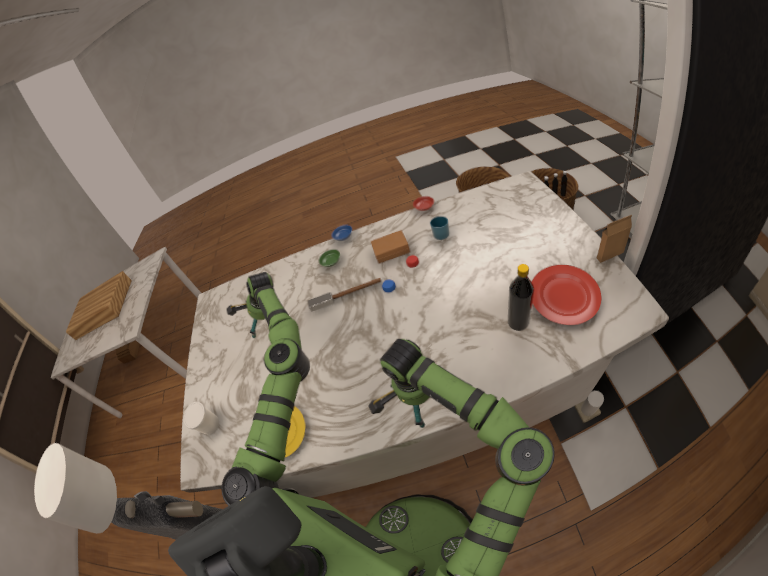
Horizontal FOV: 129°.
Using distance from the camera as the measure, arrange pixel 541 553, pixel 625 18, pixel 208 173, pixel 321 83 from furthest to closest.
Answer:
pixel 208 173 > pixel 321 83 > pixel 625 18 > pixel 541 553

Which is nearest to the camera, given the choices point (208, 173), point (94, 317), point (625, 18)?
point (94, 317)

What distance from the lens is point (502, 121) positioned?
384.4cm

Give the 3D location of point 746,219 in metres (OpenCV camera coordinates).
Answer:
(2.006, -0.379, 1.089)

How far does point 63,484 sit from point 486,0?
22.705ft

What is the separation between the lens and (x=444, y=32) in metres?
4.519

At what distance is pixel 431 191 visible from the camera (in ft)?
10.358

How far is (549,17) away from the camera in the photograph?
3427mm

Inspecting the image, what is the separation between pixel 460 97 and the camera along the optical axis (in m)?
4.681

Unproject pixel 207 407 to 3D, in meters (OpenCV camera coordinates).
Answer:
(-0.679, 0.459, 1.138)

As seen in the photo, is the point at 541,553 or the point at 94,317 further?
the point at 94,317

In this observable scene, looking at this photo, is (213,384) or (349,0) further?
(349,0)

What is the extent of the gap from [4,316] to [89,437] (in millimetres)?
1523

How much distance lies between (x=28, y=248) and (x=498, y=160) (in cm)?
511.0

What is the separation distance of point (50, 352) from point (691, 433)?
4.567 meters

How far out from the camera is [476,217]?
4.658ft

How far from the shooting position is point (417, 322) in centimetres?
115.6

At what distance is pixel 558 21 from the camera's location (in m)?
3.315

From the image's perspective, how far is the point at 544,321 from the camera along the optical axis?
1.022 meters

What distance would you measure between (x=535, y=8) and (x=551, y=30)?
1.569 ft

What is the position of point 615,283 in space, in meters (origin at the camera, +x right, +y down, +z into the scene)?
(0.825, -0.016, 1.024)

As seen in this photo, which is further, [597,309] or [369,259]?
[369,259]

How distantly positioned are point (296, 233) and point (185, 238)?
1.948 m
